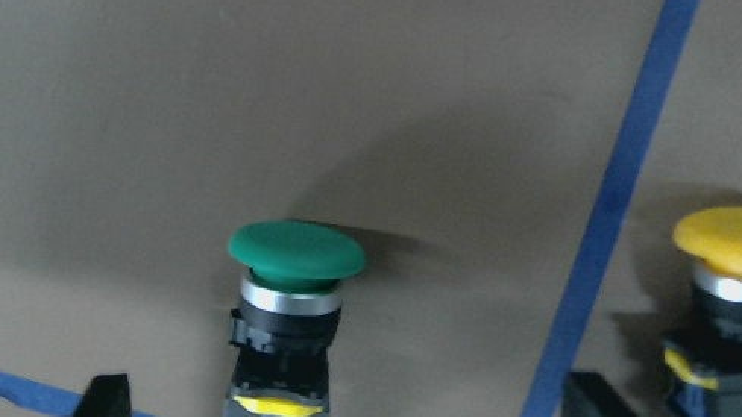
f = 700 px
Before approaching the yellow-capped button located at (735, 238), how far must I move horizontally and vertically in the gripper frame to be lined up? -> Go 4.2 inches to the right and 1.0 inches up.
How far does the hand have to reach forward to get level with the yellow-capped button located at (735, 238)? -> 1.3 inches along the approach axis.
